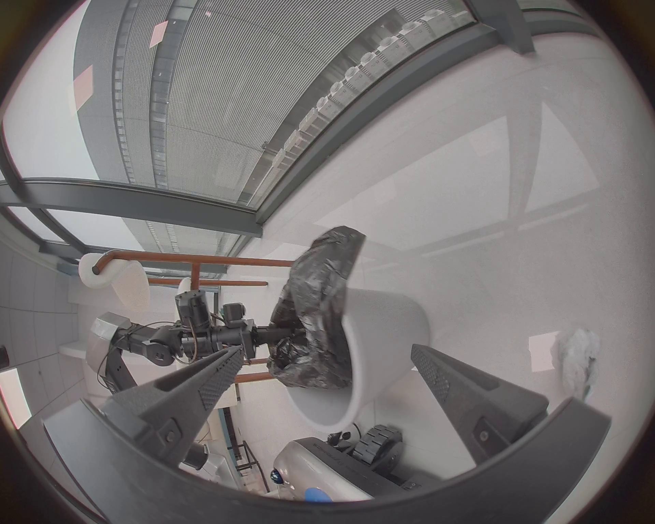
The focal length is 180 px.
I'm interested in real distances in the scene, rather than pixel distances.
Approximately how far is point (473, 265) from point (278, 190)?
2.870ft

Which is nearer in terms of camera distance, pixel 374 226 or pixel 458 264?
pixel 458 264

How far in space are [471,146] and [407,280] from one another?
1.008 feet

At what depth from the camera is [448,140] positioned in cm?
27.8

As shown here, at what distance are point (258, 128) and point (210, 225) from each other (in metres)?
0.65

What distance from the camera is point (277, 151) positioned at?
693mm

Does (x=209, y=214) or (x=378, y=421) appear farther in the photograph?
(x=209, y=214)

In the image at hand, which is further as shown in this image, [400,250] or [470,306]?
[400,250]

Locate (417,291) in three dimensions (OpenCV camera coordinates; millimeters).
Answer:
(186, 60, 339)

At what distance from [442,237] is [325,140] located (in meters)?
0.54

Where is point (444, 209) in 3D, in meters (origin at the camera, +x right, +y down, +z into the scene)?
(0.228, -0.103, 0.299)

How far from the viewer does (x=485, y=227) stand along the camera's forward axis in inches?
9.37

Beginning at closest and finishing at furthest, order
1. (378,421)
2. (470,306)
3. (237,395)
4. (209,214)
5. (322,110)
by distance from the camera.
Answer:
(470,306), (378,421), (322,110), (209,214), (237,395)

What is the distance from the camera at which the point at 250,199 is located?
1.01 metres

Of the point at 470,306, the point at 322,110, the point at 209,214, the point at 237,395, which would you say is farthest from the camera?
the point at 237,395

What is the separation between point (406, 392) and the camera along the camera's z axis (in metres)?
0.32

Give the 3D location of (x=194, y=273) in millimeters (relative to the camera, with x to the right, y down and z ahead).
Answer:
(-448, 36, 507)

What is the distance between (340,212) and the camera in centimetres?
53.7

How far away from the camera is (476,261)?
0.25 meters

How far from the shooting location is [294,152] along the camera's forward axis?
696 millimetres

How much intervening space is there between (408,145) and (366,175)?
0.462 ft

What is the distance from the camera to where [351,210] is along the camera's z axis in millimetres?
499

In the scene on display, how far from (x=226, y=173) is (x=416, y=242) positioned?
91.8cm
